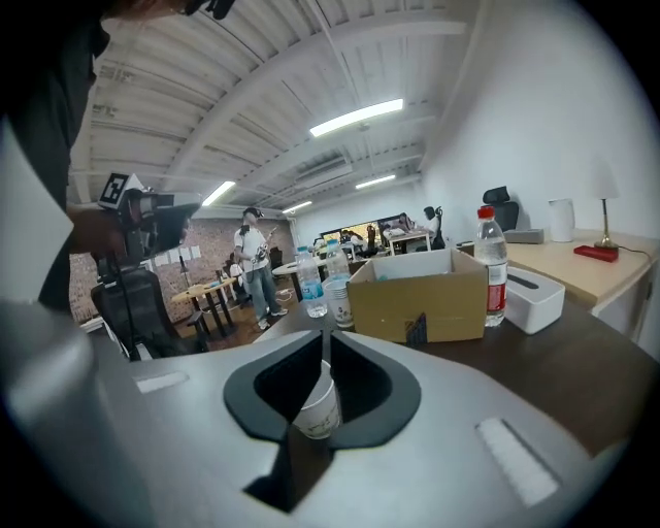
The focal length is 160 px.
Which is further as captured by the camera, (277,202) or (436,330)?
(277,202)

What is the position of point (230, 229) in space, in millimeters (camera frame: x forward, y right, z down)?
(3960, -2849, -826)

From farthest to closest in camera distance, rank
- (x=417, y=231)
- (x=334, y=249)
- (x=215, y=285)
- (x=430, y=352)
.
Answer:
(x=417, y=231), (x=215, y=285), (x=334, y=249), (x=430, y=352)

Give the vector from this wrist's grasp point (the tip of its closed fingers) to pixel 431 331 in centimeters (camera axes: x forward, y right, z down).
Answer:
(12.2, 18.4, 7.5)

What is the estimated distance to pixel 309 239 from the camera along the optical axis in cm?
511.6

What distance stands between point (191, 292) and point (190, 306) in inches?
75.67

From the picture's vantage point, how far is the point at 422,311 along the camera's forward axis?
0.232m

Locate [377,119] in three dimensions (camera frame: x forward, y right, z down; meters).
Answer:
(1.869, 0.737, -2.155)

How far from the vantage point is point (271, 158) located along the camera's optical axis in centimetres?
273.0

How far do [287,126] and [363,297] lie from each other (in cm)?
282.2

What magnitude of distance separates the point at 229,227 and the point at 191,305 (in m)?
2.316

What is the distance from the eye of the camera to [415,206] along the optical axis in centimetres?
424.2

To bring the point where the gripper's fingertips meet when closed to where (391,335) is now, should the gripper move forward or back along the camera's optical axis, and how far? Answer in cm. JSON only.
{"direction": "forward", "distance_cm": 15.8}

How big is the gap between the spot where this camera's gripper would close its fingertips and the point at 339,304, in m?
0.253

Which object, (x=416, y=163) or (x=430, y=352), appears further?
(x=416, y=163)

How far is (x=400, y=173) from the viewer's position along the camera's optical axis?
13.837 ft

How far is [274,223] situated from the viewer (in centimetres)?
500.6

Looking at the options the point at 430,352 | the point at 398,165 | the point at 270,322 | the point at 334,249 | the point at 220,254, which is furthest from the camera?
the point at 398,165

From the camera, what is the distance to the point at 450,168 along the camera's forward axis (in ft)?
6.912

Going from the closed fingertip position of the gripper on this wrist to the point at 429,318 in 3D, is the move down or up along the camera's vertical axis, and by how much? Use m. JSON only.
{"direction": "down", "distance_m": 0.048}

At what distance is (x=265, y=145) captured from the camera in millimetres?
2288

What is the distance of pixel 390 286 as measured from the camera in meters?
0.250

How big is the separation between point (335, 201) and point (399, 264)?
4.715 meters

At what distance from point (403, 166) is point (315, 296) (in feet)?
17.194

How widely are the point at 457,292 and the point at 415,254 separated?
0.709 ft

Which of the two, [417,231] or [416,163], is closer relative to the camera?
[417,231]

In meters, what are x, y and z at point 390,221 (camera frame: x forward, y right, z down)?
(4.507, 1.834, -1.137)
